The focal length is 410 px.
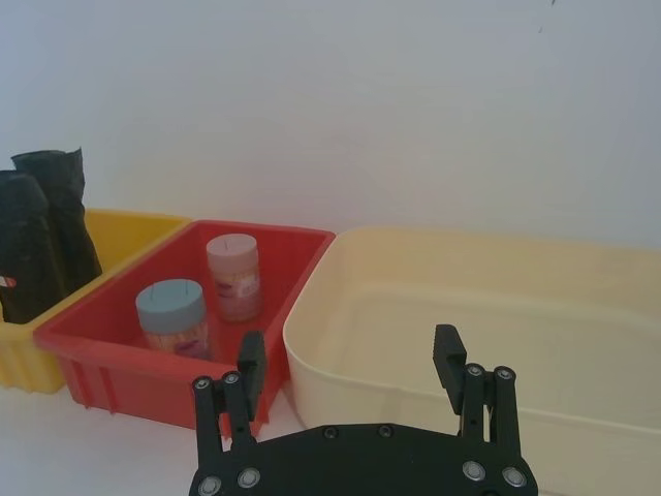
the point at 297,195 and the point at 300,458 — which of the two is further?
the point at 297,195

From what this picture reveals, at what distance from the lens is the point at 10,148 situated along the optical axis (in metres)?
0.622

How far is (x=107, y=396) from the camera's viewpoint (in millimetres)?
307

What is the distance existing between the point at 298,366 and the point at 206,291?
0.830ft

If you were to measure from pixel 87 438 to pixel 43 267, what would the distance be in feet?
0.542

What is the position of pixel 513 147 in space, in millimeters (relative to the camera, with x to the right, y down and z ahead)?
(210, -115, 466)

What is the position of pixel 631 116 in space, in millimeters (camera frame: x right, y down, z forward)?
(320, -139, 429)

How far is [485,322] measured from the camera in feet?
1.402

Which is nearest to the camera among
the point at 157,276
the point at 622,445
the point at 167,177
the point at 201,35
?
the point at 622,445

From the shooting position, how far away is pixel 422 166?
496 mm

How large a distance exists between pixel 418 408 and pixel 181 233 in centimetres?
33.9

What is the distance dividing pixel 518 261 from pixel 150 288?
1.227 ft

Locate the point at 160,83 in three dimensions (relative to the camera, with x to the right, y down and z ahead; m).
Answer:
(-0.221, -0.213, 0.526)

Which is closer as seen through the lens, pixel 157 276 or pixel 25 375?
pixel 25 375

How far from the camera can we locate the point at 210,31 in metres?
0.486

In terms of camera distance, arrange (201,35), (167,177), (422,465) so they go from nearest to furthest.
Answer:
(422,465) → (201,35) → (167,177)

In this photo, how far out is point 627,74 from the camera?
41.6 centimetres

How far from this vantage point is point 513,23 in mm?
419

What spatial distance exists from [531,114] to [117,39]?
1.686 feet

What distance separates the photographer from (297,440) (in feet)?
0.360

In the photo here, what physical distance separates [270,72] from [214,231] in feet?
0.668

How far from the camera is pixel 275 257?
1.592ft

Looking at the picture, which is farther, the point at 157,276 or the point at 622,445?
the point at 157,276
